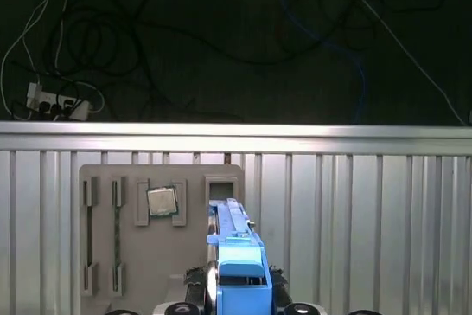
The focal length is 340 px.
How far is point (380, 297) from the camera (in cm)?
44.6
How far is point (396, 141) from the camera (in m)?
0.443
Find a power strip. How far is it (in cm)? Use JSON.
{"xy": [36, 97], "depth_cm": 123.2}
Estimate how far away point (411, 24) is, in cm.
124.9
